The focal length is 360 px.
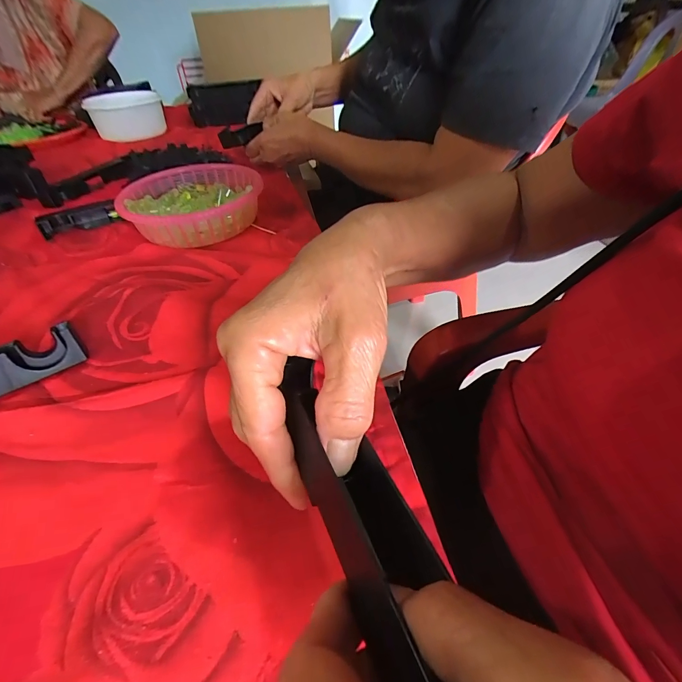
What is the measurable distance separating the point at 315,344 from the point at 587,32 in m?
0.462

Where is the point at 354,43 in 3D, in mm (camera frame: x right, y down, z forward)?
(62, -1340, 1634)

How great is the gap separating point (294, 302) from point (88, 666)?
7.00 inches

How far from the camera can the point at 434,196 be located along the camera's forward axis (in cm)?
25.3

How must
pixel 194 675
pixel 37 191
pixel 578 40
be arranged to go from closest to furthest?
pixel 194 675 < pixel 578 40 < pixel 37 191

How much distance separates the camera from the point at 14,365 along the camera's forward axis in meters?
0.262

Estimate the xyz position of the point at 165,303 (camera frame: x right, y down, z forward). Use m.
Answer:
(-0.165, -0.035, 0.340)

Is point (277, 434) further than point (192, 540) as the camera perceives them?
No

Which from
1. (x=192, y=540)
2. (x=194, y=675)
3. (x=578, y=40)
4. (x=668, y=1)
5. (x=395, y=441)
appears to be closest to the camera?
(x=194, y=675)

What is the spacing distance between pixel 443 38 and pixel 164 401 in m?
0.507

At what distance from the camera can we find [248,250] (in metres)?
0.409

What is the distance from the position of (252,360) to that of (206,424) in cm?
11.4

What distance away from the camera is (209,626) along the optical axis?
0.166 meters

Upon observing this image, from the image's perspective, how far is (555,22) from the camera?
354 millimetres

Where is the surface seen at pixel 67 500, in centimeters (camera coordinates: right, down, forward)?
(-15.9, 9.3, 21.1)

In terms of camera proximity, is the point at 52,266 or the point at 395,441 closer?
the point at 395,441

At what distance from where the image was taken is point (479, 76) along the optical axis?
1.314 ft

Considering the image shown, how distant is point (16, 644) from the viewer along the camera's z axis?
16.3 centimetres

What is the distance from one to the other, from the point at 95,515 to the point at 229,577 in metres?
0.089

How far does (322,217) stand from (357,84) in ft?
0.715

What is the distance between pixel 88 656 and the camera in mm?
156

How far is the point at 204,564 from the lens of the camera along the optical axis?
0.184m

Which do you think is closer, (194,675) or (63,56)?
(194,675)
